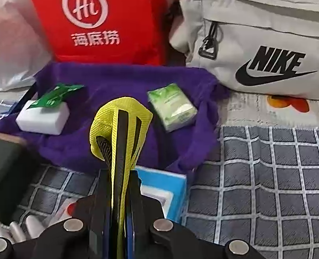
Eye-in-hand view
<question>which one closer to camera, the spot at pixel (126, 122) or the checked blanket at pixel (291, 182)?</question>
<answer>the spot at pixel (126, 122)</answer>
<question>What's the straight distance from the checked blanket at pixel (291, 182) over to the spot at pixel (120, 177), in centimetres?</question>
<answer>28.5 centimetres</answer>
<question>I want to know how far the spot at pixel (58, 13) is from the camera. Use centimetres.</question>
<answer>37.8 centimetres</answer>
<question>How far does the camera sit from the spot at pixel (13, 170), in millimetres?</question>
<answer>285 millimetres</answer>
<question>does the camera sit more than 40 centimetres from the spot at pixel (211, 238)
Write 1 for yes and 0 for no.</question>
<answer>0</answer>
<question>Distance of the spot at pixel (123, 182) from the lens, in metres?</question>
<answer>0.100 metres</answer>
